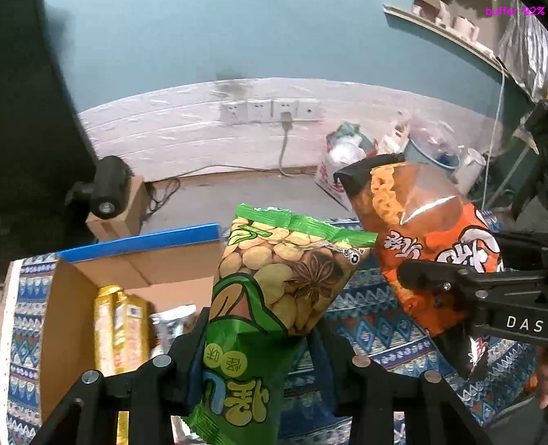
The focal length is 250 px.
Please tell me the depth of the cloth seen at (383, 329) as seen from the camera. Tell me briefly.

Depth: 309 mm.

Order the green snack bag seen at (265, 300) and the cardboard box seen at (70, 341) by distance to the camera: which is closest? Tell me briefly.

The nearer one is the green snack bag.

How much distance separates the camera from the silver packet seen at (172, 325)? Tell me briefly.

Looks like 218 mm.

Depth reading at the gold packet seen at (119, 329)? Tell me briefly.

Roughly 237 mm.

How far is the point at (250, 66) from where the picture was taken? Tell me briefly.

Roughly 662 mm.

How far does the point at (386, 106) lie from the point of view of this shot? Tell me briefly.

Roughly 815 mm.

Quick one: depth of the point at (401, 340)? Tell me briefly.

Maybe 300 mm.

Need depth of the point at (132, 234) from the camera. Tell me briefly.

769 mm or so.

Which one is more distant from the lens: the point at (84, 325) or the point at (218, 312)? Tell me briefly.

Looks like the point at (84, 325).

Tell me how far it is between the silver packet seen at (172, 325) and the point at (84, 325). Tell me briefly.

About 162 mm.

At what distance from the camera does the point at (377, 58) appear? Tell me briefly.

Roughly 663 mm.

